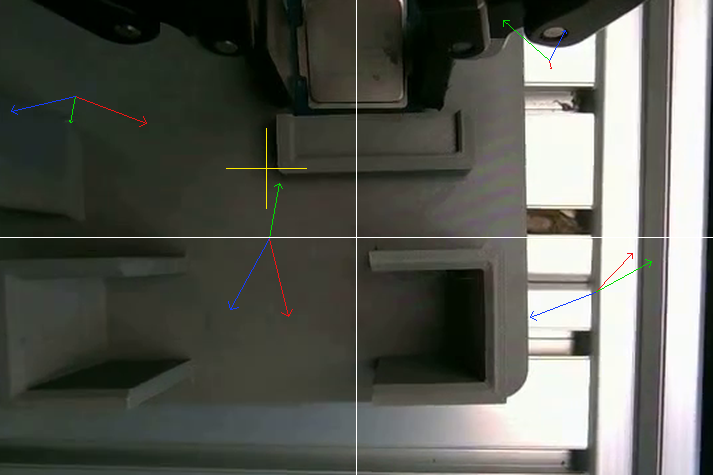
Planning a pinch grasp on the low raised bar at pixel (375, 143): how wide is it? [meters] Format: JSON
{"answer_m": 0.017}
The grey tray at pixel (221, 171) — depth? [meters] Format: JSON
{"answer_m": 0.167}
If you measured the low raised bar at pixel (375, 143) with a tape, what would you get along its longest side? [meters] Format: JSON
{"answer_m": 0.059}
